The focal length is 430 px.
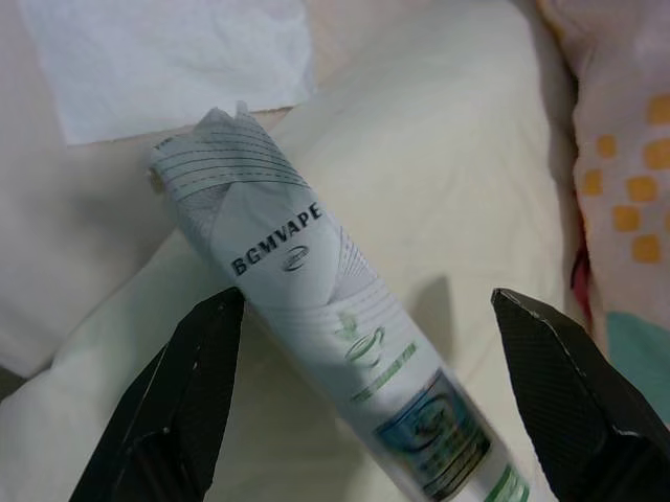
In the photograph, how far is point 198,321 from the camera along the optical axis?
0.090 m

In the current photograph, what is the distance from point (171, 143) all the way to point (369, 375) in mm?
70

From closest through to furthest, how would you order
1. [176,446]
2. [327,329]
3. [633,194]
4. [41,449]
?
1. [176,446]
2. [327,329]
3. [41,449]
4. [633,194]

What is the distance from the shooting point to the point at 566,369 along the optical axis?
7.9cm

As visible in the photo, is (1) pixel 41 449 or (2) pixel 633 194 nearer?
(1) pixel 41 449

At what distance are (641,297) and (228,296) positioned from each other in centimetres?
14.3

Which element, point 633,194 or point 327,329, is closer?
point 327,329

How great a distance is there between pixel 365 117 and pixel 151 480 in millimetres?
136

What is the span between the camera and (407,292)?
0.143m

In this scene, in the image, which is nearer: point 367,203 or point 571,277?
point 367,203

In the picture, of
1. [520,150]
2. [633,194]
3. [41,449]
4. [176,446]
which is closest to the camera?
[176,446]

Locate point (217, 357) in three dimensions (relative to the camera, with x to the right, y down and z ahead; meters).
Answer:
(-0.025, 0.023, 0.089)

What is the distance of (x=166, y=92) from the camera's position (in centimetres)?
16.4

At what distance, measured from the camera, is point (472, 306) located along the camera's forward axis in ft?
0.497

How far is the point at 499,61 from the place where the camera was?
180 millimetres

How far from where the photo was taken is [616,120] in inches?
6.08

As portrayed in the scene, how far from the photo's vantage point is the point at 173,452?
0.225 feet

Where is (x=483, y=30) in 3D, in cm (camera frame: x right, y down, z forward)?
(6.5, -9.6, 19.1)

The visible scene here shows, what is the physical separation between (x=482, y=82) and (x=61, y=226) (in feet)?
0.555

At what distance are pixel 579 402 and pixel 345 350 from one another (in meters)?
0.046

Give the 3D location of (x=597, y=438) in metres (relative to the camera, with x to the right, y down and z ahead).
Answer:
(0.042, 0.031, 0.070)

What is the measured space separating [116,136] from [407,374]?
5.35 inches

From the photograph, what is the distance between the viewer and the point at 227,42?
0.167m
